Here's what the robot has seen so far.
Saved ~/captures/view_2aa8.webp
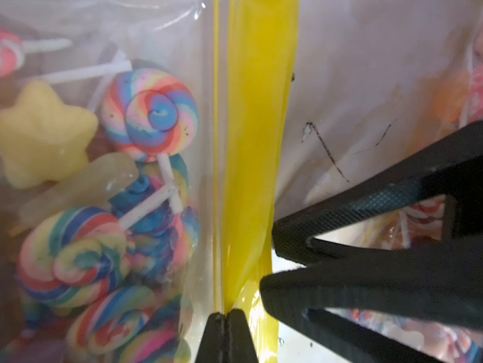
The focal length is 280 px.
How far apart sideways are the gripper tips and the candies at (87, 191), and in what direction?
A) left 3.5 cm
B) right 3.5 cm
A)
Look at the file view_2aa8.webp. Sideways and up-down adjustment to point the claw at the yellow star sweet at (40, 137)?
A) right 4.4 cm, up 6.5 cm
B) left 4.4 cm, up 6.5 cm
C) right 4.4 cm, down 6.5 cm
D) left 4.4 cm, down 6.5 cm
B)
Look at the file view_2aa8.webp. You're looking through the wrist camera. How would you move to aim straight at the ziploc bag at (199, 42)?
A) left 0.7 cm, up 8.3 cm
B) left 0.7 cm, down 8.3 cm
A)
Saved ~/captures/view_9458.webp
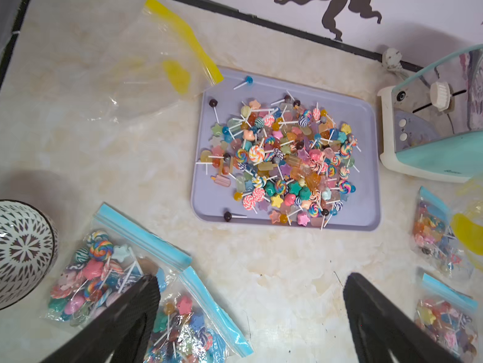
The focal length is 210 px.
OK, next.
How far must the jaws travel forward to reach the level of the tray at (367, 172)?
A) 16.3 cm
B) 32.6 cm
B)
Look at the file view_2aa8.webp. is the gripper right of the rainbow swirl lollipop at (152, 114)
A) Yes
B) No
A)
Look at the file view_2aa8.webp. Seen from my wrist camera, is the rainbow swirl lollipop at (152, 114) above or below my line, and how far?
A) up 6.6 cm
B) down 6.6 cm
A)
